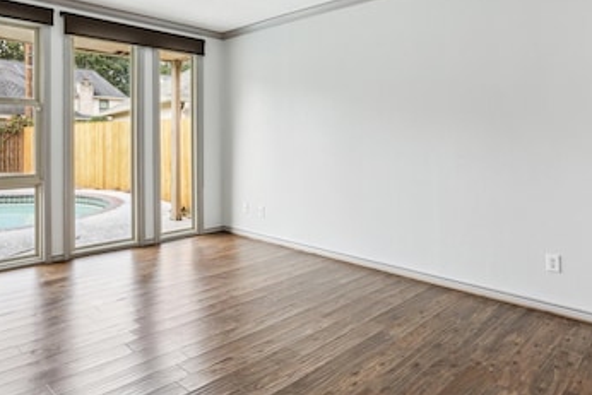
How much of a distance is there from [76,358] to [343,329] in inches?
63.2

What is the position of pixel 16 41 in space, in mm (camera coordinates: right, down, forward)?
(-2640, -1464, 4043)

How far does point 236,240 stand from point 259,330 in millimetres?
2565

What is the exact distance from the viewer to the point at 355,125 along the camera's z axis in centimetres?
453

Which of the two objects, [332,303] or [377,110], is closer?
[332,303]

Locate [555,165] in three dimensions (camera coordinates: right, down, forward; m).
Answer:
(1.76, -0.25, 3.41)

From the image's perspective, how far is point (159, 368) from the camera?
8.41ft

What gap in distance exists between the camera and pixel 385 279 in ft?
14.0

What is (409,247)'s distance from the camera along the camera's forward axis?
4.28 metres

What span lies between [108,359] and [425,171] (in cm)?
279

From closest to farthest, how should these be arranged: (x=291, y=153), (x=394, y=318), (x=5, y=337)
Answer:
(x=5, y=337), (x=394, y=318), (x=291, y=153)

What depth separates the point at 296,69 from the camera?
16.3 feet

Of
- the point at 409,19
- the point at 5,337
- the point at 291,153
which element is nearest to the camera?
the point at 5,337

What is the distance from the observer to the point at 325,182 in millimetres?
4875

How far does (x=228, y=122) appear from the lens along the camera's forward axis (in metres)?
5.83

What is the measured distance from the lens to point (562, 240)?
11.4 feet

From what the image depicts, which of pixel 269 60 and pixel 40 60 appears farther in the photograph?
pixel 269 60

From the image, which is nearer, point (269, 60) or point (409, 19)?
point (409, 19)

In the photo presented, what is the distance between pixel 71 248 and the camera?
454cm

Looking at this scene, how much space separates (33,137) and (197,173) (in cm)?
198

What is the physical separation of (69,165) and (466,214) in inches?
142

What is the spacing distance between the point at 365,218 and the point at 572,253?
5.48 feet

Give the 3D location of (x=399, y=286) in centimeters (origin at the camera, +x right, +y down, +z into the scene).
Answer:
(82, 69, 407)
